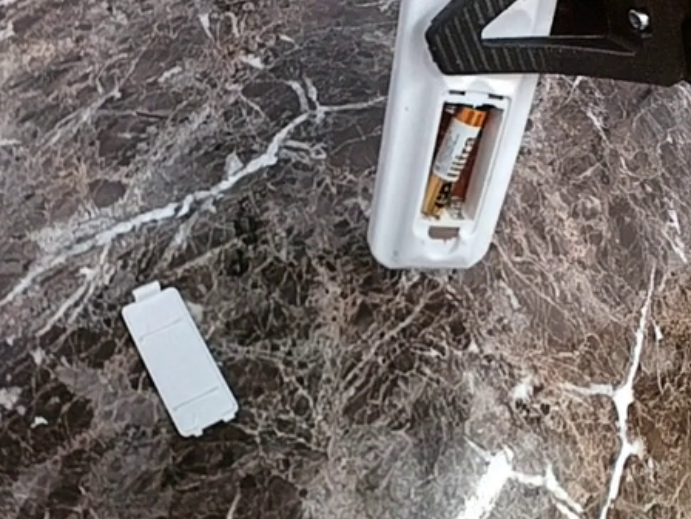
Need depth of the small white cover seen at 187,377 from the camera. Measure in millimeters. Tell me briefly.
The small white cover seen at 187,377 lies at roughly 193 mm from the camera.
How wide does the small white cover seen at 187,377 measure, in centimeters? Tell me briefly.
Edge to edge, the small white cover seen at 187,377 spans 2.3 cm.
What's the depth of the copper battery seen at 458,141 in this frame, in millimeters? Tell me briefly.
The camera is separated from the copper battery seen at 458,141 by 165 mm.
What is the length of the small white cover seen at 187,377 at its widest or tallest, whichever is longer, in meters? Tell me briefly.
The longest measurement of the small white cover seen at 187,377 is around 0.060 m.
